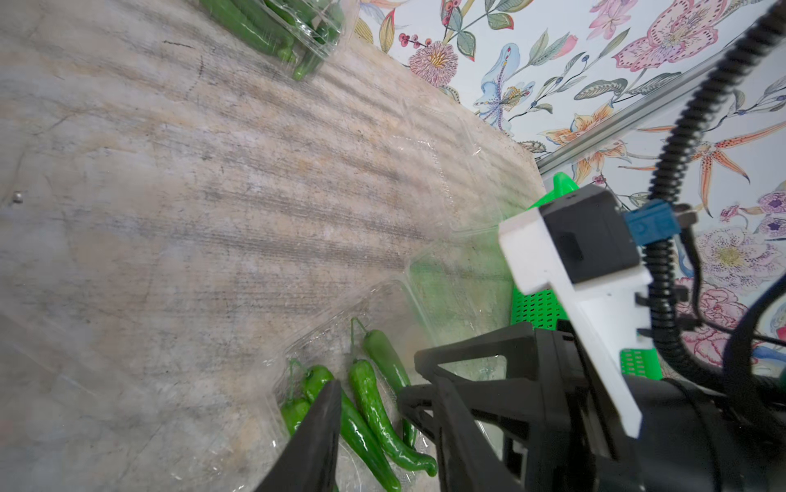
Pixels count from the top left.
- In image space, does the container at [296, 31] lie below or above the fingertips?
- The container at [296, 31] appears above the fingertips in the photo.
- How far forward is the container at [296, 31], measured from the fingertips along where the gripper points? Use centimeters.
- Something like 26.6 centimeters.
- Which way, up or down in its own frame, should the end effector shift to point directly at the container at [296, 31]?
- You'd move up.
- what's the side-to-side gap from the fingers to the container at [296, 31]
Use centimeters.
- Best guess: 9.2 centimeters to the left.
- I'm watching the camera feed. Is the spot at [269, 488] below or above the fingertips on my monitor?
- In the picture, the spot at [269, 488] is below the fingertips.
